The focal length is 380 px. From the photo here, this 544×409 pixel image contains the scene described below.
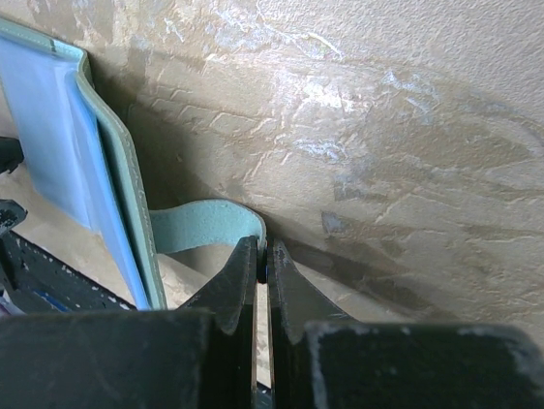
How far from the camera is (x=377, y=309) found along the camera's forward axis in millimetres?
139

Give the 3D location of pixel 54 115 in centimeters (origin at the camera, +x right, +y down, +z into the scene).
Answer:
(-10.3, -4.2, 17.7)

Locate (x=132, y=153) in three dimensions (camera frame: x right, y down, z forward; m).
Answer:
(-0.047, -0.017, 0.127)

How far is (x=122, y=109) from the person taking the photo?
0.166m

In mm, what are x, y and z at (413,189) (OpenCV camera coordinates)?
(41, -4, 110)

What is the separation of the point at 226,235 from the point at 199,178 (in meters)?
0.026

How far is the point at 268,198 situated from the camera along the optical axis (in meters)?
0.143

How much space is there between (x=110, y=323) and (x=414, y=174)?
9.4 centimetres

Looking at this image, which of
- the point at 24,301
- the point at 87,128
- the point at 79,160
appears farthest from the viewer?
the point at 24,301

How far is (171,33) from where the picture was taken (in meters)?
0.132

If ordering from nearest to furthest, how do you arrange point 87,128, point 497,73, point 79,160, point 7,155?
1. point 497,73
2. point 87,128
3. point 79,160
4. point 7,155

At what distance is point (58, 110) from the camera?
0.173 metres

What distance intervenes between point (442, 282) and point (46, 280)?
0.339 metres

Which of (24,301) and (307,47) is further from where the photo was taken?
(24,301)

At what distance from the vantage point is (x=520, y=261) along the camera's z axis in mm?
103

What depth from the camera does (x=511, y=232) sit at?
0.330 ft

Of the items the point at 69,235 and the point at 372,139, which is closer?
the point at 372,139

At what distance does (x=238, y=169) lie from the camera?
144mm

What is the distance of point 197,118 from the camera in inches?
5.67

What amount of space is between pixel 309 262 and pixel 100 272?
0.604ft

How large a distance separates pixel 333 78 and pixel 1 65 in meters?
0.178

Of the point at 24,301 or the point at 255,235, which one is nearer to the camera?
the point at 255,235

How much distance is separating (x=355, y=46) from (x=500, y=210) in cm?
5.8
